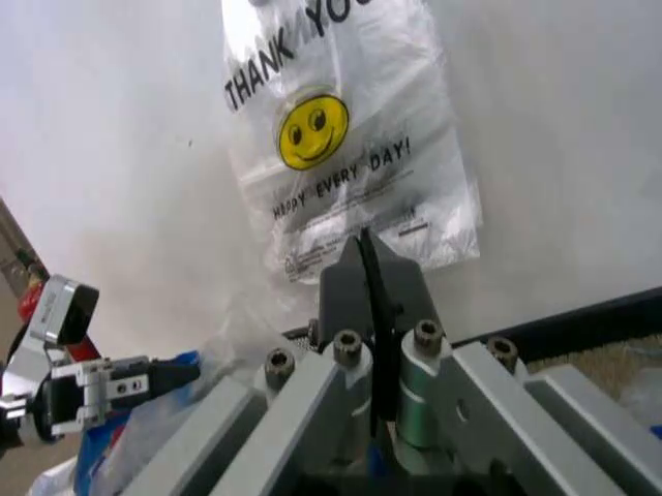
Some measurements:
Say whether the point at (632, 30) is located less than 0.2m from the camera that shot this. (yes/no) No.
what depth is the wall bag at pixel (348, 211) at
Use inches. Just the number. 17.3
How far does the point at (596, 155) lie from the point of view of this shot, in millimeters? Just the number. 393
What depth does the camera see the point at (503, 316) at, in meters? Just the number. 0.497
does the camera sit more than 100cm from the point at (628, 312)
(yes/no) No.
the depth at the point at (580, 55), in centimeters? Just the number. 36.5
